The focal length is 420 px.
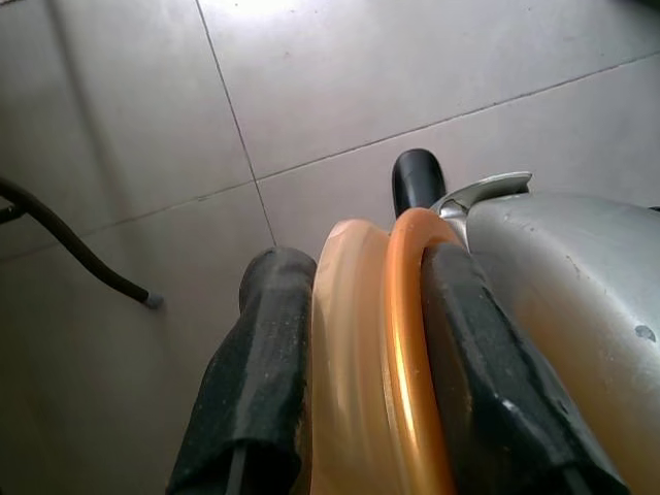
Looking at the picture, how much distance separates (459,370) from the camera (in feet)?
0.210

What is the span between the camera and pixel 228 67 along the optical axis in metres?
0.620

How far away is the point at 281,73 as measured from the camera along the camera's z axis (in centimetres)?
61.2

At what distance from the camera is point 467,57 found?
0.576m

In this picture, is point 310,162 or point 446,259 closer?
point 446,259

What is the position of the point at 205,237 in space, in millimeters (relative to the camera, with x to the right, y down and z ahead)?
(-203, -16, 660)

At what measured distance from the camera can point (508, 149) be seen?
58.6 centimetres

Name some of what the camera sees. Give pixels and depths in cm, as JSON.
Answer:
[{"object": "tiled floor", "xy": [433, 83], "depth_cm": 58.6}, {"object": "orange-rimmed translucent lid", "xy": [381, 352], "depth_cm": 8.0}]

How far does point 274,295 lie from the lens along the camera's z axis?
0.263 feet

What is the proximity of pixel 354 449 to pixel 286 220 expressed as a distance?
1.910 ft

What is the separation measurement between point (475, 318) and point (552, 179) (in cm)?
59.8

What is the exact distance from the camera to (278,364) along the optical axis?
0.064 meters

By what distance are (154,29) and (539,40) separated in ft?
1.819

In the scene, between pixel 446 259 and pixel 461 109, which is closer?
pixel 446 259

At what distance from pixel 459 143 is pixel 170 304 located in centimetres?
51.7

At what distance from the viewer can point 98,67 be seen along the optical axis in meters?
0.643

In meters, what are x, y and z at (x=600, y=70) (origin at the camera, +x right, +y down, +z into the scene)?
(0.355, -0.237, 0.556)
